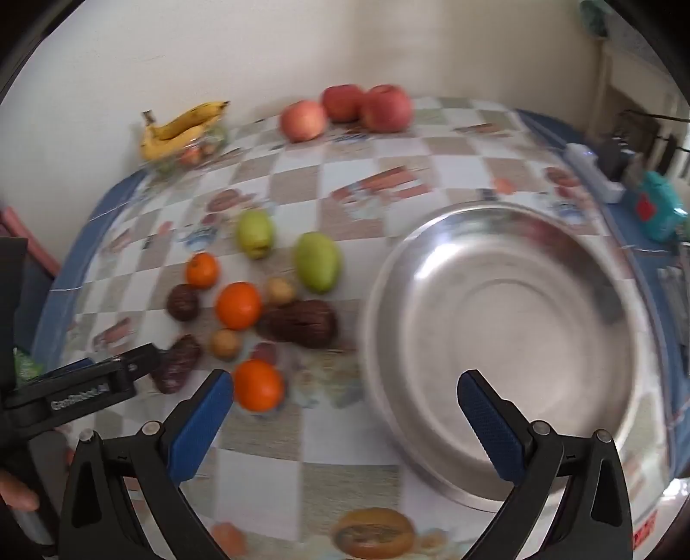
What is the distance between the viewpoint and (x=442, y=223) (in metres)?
0.20

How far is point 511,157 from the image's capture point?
258mm

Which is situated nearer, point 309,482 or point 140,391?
point 309,482

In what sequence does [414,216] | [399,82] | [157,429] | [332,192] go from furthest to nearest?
[399,82], [332,192], [414,216], [157,429]

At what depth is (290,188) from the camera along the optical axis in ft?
0.94

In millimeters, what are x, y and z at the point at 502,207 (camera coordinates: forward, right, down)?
(192, 138, -77)

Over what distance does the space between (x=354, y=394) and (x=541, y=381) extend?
0.14 meters

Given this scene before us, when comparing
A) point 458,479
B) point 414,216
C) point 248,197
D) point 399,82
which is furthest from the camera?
point 399,82

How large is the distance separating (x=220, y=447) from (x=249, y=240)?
175 mm

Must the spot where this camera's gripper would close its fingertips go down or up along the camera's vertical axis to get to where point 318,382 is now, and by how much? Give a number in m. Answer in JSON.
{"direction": "down", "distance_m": 0.024}

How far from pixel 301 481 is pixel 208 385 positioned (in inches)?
4.26

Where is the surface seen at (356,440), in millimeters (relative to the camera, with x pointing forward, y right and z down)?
(156, 8, 95)

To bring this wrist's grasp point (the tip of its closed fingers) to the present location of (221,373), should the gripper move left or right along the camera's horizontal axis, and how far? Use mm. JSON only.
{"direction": "left", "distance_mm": 52}

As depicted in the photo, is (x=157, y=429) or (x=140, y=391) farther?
(x=140, y=391)

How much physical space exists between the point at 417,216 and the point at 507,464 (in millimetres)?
222

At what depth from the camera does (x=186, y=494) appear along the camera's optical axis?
0.14 m

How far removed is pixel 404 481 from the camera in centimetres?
13.6

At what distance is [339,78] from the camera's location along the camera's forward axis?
0.38m

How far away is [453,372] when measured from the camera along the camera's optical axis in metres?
0.17

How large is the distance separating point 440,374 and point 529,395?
7.2cm

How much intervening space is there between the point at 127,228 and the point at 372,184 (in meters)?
0.42

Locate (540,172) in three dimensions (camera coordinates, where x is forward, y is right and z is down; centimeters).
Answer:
(24.0, 24.9, -15.7)

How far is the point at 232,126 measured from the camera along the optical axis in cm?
45.4

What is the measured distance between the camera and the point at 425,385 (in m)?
0.17

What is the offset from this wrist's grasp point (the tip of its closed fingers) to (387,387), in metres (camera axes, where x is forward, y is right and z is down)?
(0.019, 0.025, 0.017)

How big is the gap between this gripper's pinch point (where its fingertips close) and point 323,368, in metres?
0.06
